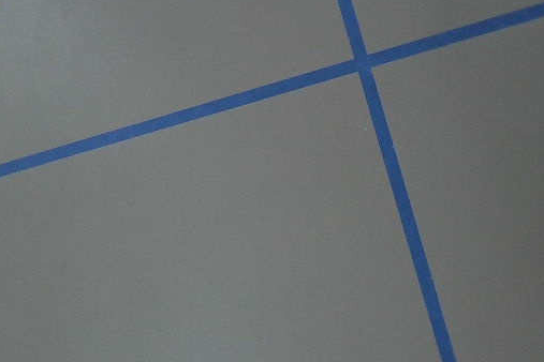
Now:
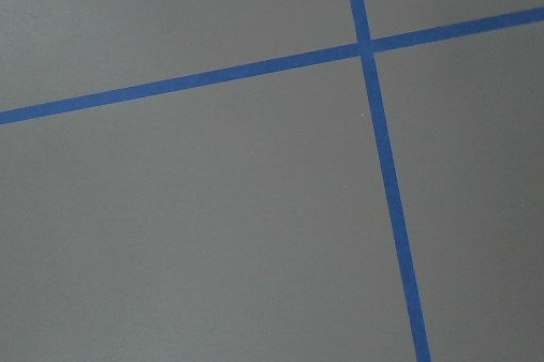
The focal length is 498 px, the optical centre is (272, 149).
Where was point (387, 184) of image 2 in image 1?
[397, 196]
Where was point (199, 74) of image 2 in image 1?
[201, 105]
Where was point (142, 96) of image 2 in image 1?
[149, 132]
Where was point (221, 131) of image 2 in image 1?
[229, 158]
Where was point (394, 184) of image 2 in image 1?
[404, 195]
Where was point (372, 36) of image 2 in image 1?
[368, 51]
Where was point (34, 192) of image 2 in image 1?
[55, 234]
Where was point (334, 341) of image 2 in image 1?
[359, 355]
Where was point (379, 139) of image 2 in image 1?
[385, 152]
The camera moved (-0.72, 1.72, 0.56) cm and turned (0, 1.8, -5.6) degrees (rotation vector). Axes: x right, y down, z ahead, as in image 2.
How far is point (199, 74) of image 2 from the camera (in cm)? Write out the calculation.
In image 1: (201, 105)
Lens distortion: small
Corrected for the turn = (201, 105) rotated by (0, -1.8, 5.6) degrees = (190, 97)
Shift in y = 97 - 74 = 23 px
Pixels from centre = 97 - 149 = -52 px
Depth = (focal length * move down - pixels from centre * move ahead) / shift = (498 * 1.72 - (-52) * 0.56) / 23 = (856.56 - (-29.12)) / 23 = 885.68 / 23 = 38.5 cm
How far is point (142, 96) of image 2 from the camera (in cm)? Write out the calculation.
In image 1: (149, 132)
Lens distortion: small
Corrected for the turn = (149, 132) rotated by (0, -1.8, 5.6) degrees = (135, 119)
Shift in y = 119 - 96 = 23 px
Pixels from centre = 119 - 149 = -30 px
Depth = (focal length * move down - pixels from centre * move ahead) / shift = (498 * 1.72 - (-30) * 0.56) / 23 = (856.56 - (-16.8)) / 23 = 873.36 / 23 = 38.0 cm
